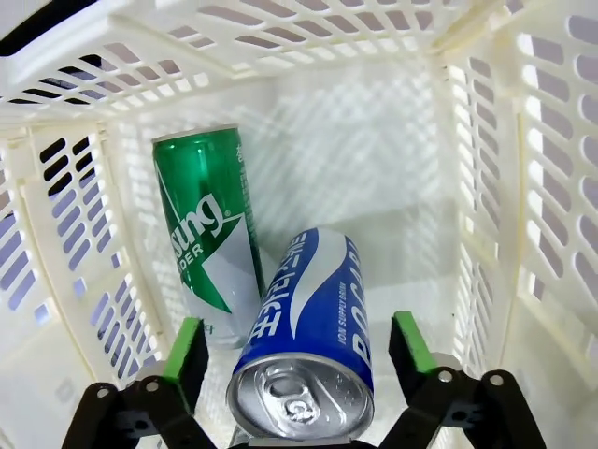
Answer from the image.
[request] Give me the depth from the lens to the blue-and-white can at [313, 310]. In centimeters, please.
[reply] Roughly 12.5 centimetres
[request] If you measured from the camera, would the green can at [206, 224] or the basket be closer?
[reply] The basket
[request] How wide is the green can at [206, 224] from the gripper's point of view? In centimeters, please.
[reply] Roughly 4.9 centimetres
